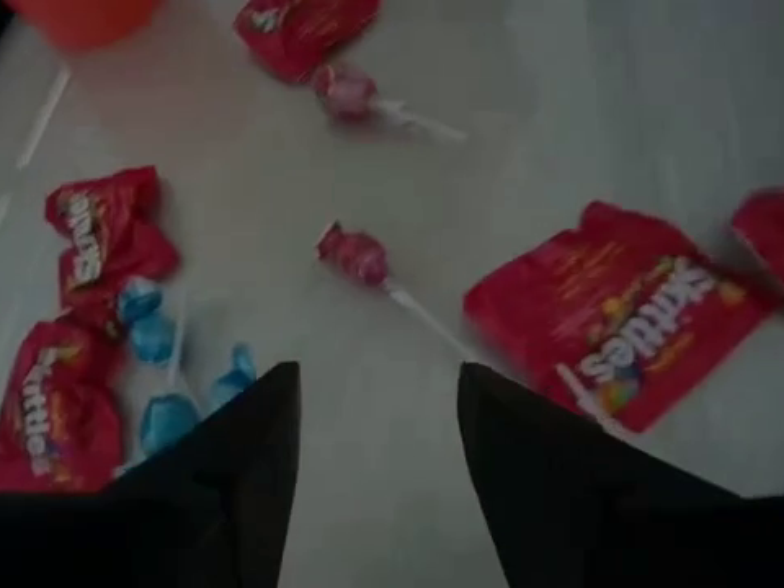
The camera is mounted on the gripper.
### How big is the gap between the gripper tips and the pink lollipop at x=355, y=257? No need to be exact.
My estimate: 117 mm.

